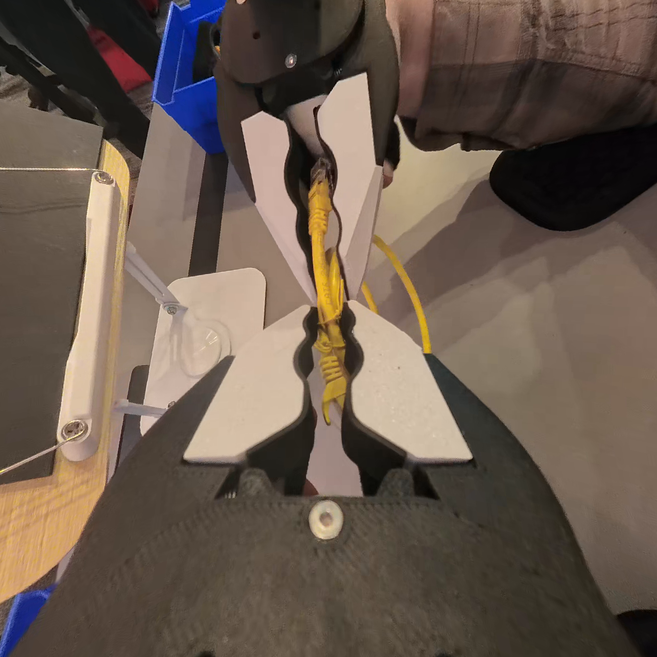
1. How far does the spot at (328, 0) sit from the spot at (357, 218)?
Options: 0.162m | 0.094m | 0.281m
0.094m
2. Measure how far the spot at (437, 446) and the spot at (65, 360) are from each other.
Options: 0.119m | 0.224m
0.224m
3. how far away is the spot at (149, 261) from the spot at (241, 187)
Options: 0.307m | 0.187m
0.187m
4. Who's farther from the camera here, the spot at (149, 261) or the spot at (437, 446)?
Options: the spot at (437, 446) | the spot at (149, 261)
the spot at (149, 261)
5. The spot at (241, 187) is less than 0.27m from camera, true?
Options: No | Yes
No
